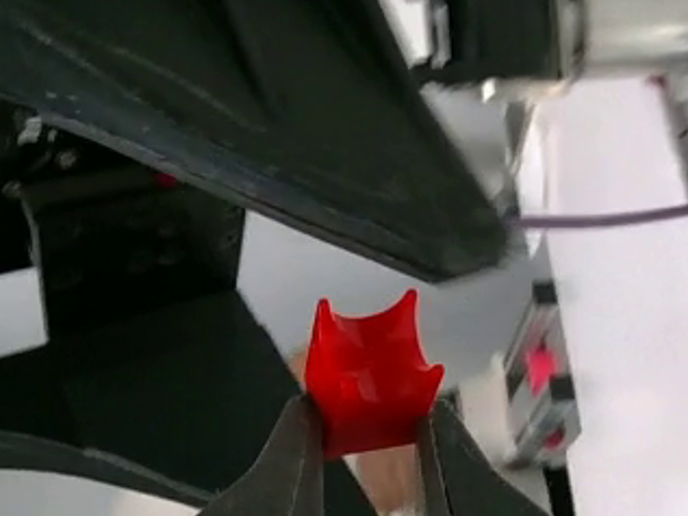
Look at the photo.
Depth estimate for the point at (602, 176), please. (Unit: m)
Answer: 0.717 meters.
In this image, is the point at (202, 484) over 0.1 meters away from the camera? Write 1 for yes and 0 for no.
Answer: 1
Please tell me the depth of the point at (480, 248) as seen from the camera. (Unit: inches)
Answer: 4.5 inches.
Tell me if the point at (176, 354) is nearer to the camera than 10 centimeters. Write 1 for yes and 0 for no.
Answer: 0
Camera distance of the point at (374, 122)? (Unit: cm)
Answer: 12.3 centimeters.
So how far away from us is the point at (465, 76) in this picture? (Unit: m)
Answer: 0.464 meters.
